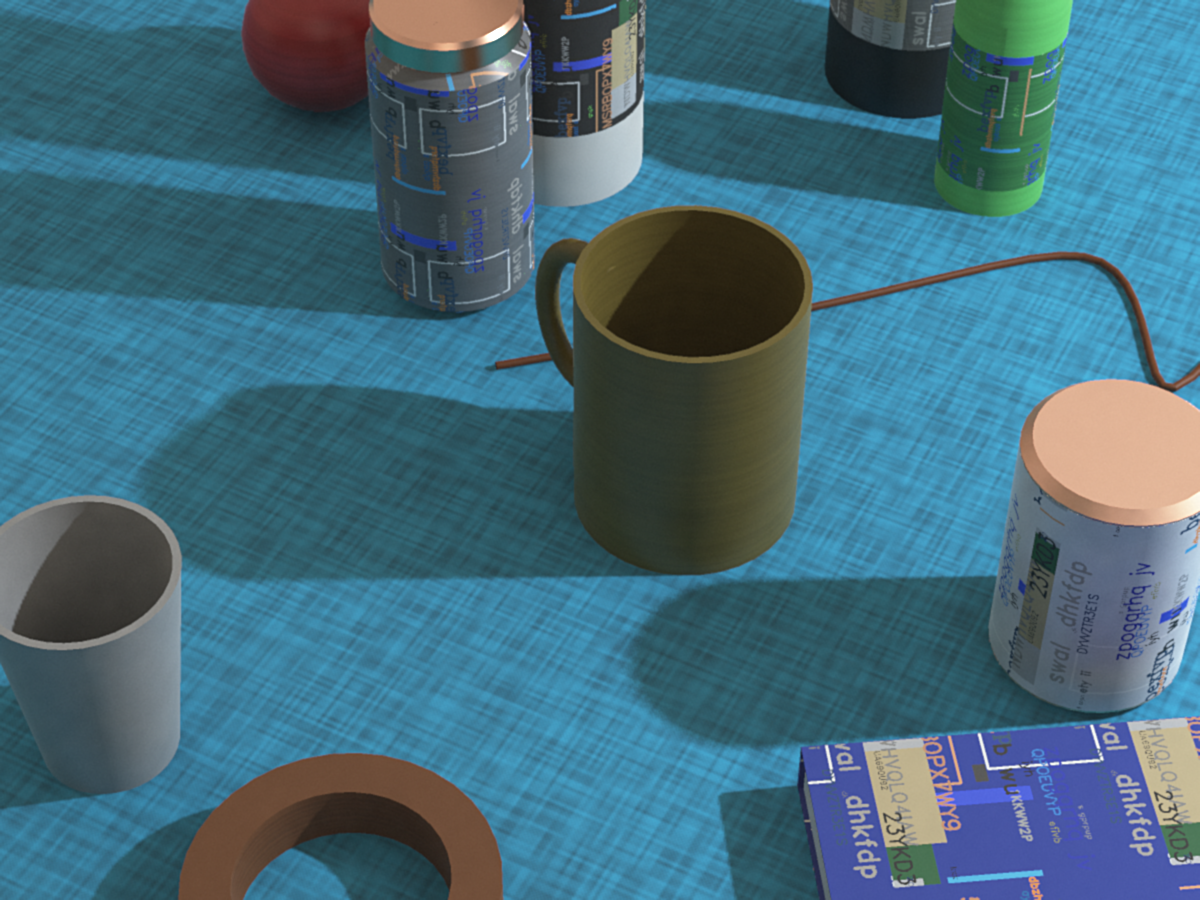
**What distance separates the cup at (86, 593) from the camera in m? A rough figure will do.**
Approximately 0.94 metres.

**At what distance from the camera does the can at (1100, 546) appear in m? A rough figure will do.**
Approximately 0.90 metres.

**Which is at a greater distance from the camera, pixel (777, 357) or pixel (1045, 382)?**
Pixel (1045, 382).

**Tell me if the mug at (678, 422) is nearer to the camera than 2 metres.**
Yes.

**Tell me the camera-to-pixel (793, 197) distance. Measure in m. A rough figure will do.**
Approximately 1.18 metres.

